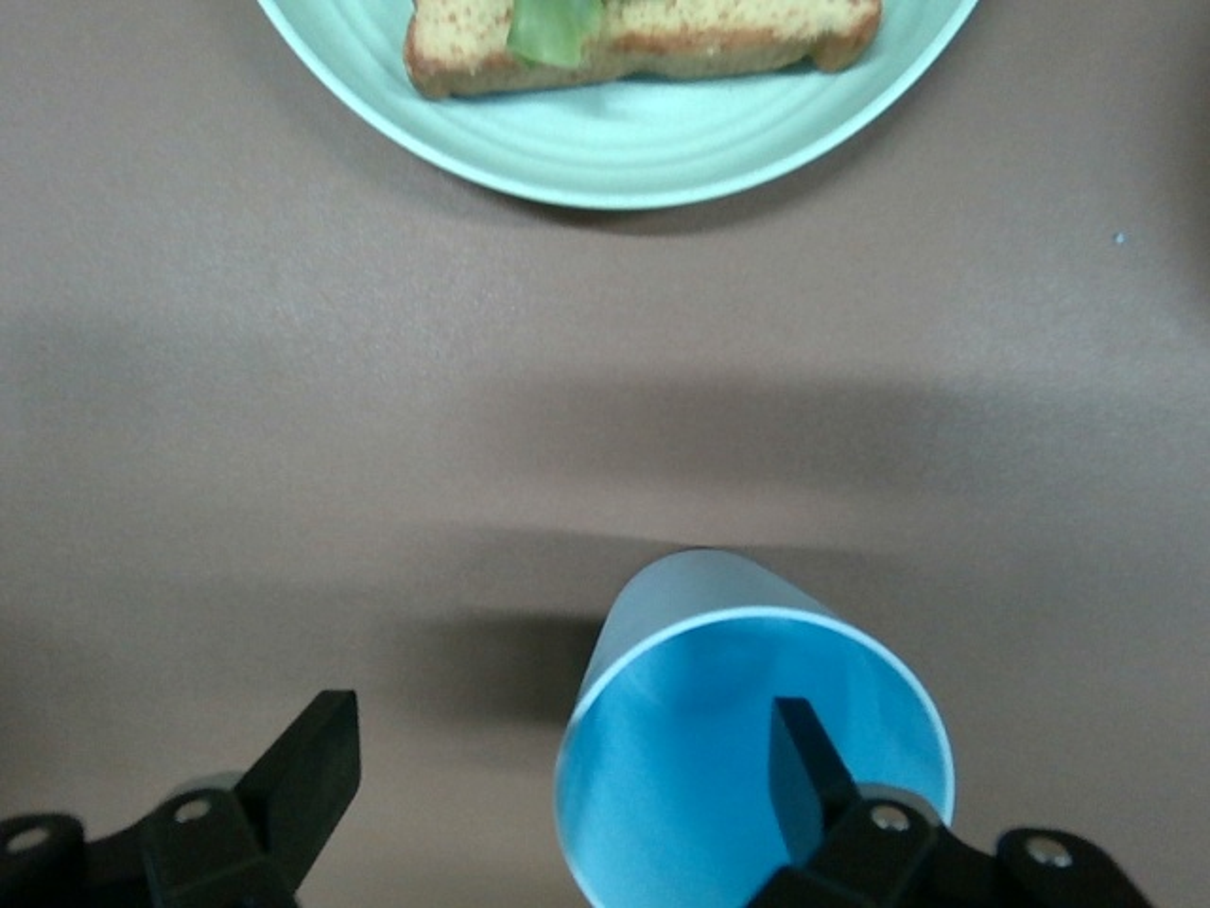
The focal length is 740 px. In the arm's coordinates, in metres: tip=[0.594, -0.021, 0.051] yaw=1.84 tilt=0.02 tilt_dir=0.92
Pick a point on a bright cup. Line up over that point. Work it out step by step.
Bright cup: pixel (666, 821)
Where the gripper would land: (565, 739)
Error right in the image ≈ 0.024 m
Error up in the image ≈ -0.027 m
Image right, in the arm's axes = (cos(yaw), sin(yaw)) = (cos(1.84), sin(1.84)) = (-0.266, 0.964)
Image up, in the arm's axes = (-sin(yaw), cos(yaw)) = (-0.964, -0.266)
Move = error right × image right + error up × image up = 0.024 × (-0.266, 0.964) + (-0.027) × (-0.964, -0.266) = (0.020, 0.030) m
Target = tip + move = (0.594, -0.021) + (0.020, 0.030) = (0.614, 0.009) m
Length of the move = √(0.020² + 0.030²) = 0.036 m
Lined up before the move (within 0.02 m)? 0.036 ≥ 0.02, so no
